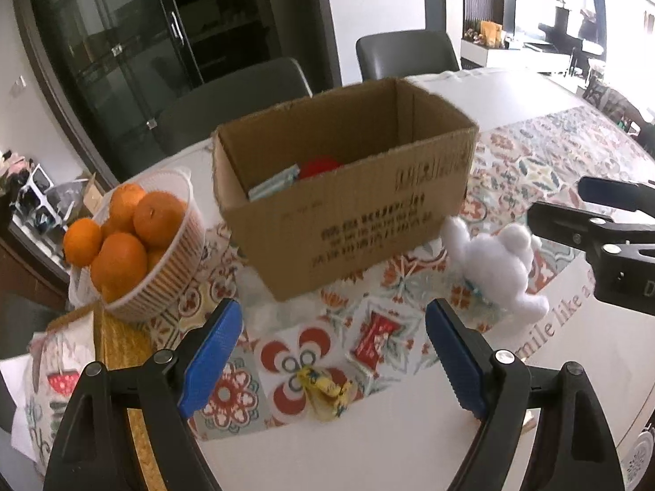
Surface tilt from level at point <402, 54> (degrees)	59
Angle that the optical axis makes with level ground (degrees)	54
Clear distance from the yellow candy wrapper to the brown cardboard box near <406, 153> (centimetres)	7.7
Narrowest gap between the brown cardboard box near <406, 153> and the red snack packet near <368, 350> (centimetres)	5.0
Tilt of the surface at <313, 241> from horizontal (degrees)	89
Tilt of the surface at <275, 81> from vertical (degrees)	22
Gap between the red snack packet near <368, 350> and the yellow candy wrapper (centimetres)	2.1
